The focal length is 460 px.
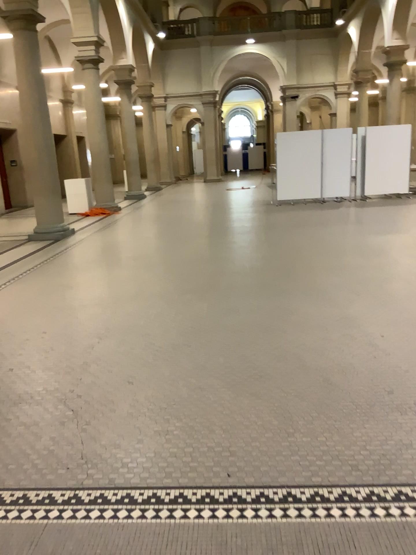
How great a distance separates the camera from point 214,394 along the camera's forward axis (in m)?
3.01

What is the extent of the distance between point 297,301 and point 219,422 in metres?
2.25

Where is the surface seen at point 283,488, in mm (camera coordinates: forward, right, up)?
(2119, 352, -991)

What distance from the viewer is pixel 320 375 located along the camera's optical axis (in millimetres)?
3189

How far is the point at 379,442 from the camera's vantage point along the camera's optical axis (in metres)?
2.43

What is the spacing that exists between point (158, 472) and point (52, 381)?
4.49 feet

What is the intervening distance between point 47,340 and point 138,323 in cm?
83

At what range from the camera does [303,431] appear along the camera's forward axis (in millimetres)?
2559

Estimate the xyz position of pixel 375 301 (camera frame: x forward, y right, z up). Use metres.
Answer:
(4.55, 1.65, -0.29)

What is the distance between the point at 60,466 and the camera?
2387 millimetres

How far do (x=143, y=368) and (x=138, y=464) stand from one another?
1.12 m

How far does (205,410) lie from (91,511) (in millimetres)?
952

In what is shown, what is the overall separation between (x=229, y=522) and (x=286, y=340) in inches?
78.9

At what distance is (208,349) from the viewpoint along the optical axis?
373 cm

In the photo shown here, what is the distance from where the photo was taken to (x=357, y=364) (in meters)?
3.32

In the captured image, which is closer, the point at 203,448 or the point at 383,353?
the point at 203,448

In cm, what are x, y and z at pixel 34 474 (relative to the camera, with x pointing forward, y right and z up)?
(234, -87, -103)

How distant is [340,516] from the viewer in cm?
198

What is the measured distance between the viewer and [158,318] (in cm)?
448
